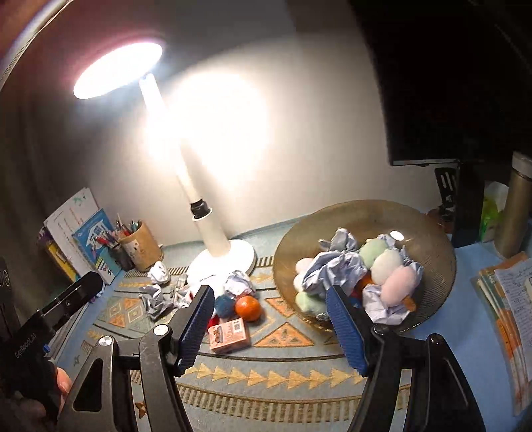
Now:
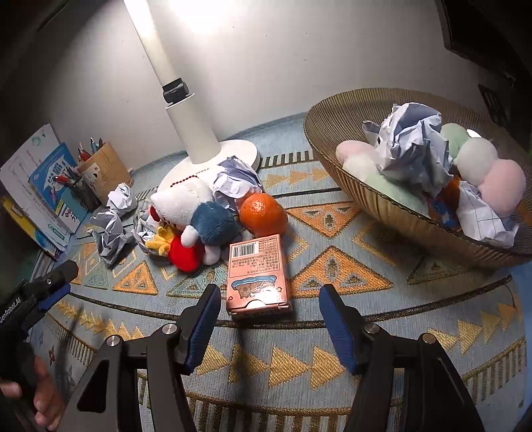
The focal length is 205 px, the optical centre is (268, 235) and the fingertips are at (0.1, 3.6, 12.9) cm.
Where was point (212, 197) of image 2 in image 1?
[224, 292]
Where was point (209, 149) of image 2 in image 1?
[222, 248]
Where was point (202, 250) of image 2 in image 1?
[218, 320]
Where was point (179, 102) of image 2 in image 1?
[201, 218]
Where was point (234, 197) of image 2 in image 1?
[235, 294]
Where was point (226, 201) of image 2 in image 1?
[232, 295]
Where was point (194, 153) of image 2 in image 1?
[212, 250]
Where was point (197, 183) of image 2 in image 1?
[216, 281]
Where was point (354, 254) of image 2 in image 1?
[297, 326]
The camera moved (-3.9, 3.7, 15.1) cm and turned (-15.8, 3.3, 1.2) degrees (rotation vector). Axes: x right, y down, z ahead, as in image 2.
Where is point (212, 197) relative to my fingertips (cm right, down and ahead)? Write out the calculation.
In image 1: (224, 292)
Lens distortion: too large to triangulate
Depth by eye ≈ 17.5 cm
Right of the camera ≈ -4.9 cm
Down from the camera ≈ -3.4 cm
From the fingertips = (right, down, depth) - fingertips = (-4.9, -3.4, 17.5) - (0.1, 3.6, 12.9) = (-5.0, -7.0, 4.6) cm
If I closed now, would that point be between the fingertips? no
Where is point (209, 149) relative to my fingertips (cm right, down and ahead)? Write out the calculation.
In image 1: (222, 248)
Lens distortion: too large to triangulate
Depth by eye ≈ 27.0 cm
Right of the camera ≈ -8.6 cm
Down from the camera ≈ -12.6 cm
From the fingertips = (right, down, depth) - fingertips = (-8.6, -12.6, 27.0) - (0.1, 3.6, 12.9) = (-8.7, -16.2, 14.1) cm
If I closed now, would that point be between the fingertips? no
